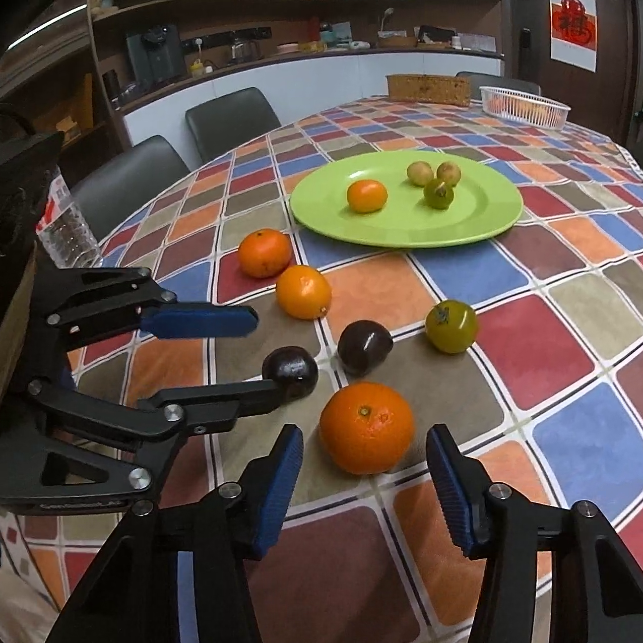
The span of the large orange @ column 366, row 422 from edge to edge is 3.7 centimeters.
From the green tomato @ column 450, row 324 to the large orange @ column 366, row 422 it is 6.9 centimeters.
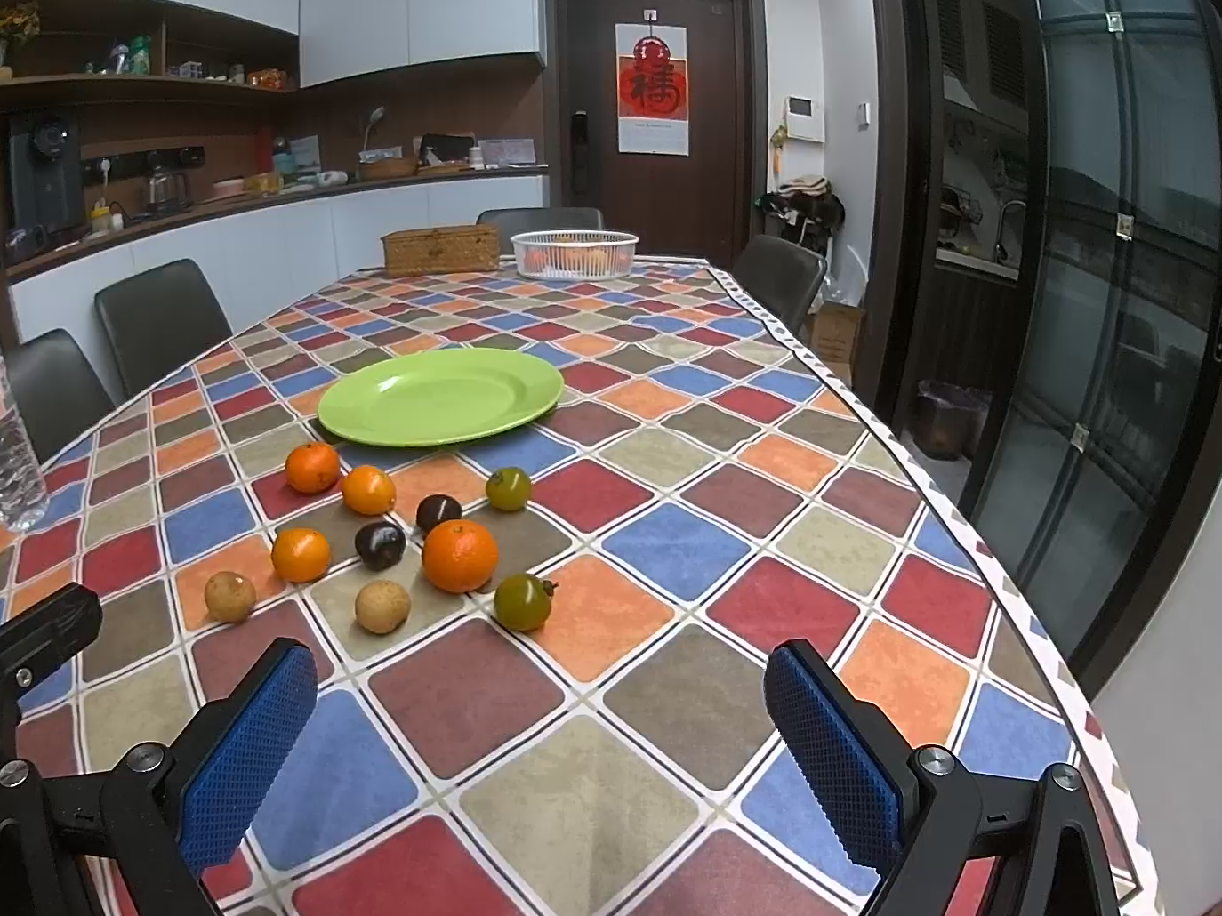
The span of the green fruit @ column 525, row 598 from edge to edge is 2.7 centimeters.
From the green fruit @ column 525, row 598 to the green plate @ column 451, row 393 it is 30.1 centimeters.
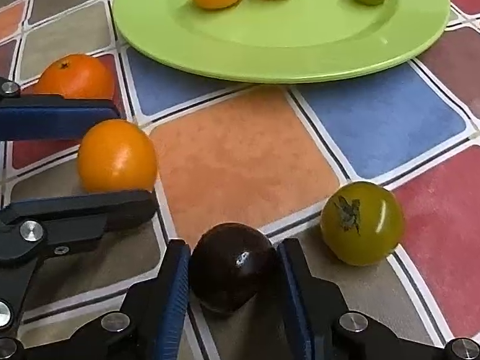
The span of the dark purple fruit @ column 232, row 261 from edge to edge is 2.9 centimeters.
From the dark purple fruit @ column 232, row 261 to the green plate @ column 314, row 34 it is 14.6 centimeters.
